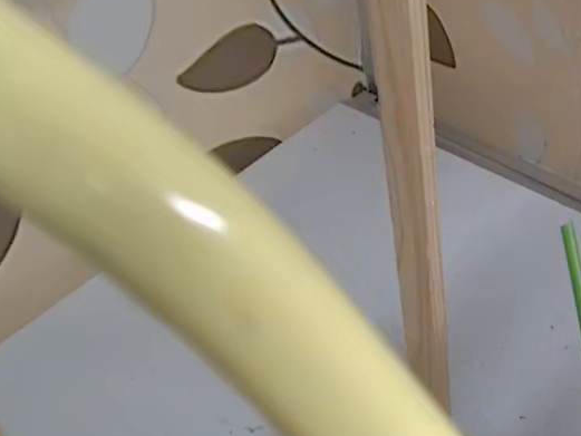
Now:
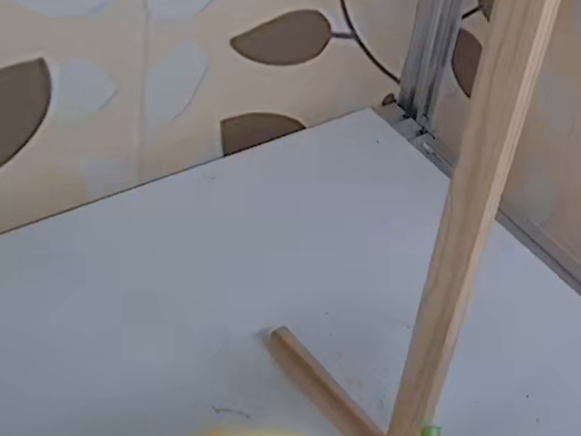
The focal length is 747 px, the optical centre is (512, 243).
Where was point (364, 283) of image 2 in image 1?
[369, 269]
